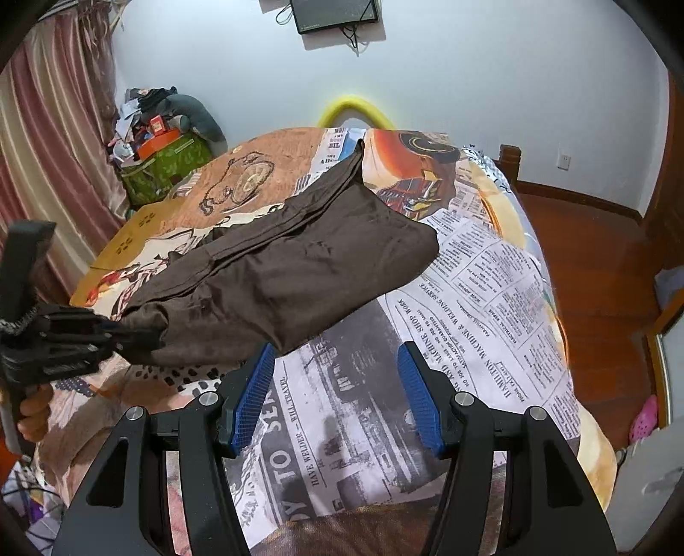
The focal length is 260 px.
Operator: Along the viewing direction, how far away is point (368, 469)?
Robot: About 0.149m.
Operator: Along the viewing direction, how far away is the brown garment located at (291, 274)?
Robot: About 0.245m.
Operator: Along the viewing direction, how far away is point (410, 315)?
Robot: About 0.206m.
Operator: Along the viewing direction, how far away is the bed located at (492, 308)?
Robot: About 0.183m.
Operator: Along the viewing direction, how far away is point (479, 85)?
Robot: About 0.864m.
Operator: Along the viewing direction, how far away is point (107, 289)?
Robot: About 0.375m.
